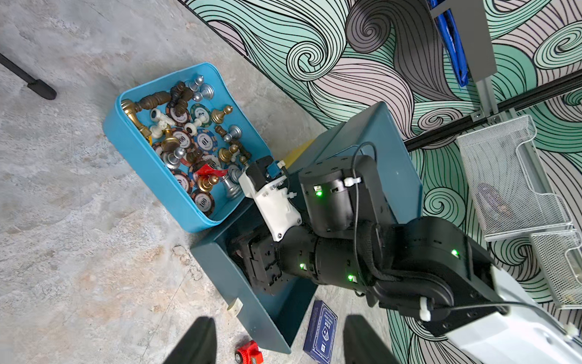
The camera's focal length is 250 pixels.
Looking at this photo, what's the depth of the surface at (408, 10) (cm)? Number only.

53.7

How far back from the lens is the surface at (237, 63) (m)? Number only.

0.538

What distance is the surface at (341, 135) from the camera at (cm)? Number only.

40.1

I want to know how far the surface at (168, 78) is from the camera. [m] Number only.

0.338

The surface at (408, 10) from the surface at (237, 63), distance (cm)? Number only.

37.3

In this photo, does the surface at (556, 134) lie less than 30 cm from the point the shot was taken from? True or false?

false

